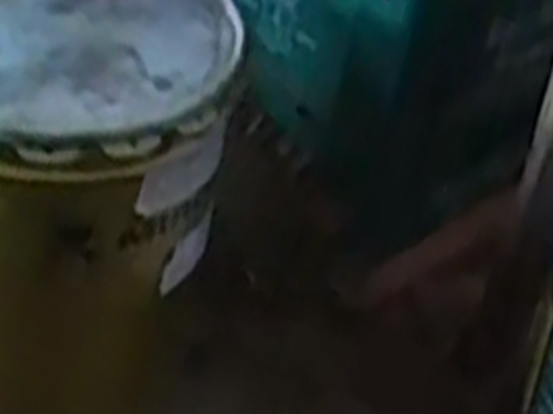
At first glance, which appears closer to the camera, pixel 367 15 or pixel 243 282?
pixel 367 15

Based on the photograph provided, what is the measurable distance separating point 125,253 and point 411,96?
0.358m

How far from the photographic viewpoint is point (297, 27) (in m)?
1.248

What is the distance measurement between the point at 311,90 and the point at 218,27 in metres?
0.244

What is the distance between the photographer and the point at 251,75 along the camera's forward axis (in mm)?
1299

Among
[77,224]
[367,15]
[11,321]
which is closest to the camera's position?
[77,224]

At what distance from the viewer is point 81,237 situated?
975 millimetres

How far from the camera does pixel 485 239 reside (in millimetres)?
1273

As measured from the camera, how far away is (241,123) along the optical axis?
1.303 meters

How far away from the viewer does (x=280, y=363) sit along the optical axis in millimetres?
1351

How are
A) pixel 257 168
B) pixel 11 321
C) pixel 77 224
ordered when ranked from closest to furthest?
pixel 77 224 → pixel 11 321 → pixel 257 168

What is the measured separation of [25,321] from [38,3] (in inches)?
9.60

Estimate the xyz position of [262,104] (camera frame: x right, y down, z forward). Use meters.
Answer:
(-0.014, -0.097, 1.306)

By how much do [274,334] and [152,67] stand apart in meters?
0.423

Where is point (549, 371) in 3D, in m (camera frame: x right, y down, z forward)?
(0.222, 0.133, 1.114)

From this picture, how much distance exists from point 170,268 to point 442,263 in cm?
29.8

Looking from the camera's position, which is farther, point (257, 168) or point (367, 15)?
point (257, 168)

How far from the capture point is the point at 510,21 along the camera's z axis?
1096 millimetres

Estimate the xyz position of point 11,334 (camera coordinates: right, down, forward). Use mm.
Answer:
(-208, 100, 1077)

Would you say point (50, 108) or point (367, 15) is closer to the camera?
point (50, 108)

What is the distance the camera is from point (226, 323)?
1.361 m

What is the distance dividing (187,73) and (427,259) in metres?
0.383

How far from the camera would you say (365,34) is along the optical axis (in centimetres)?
122.9
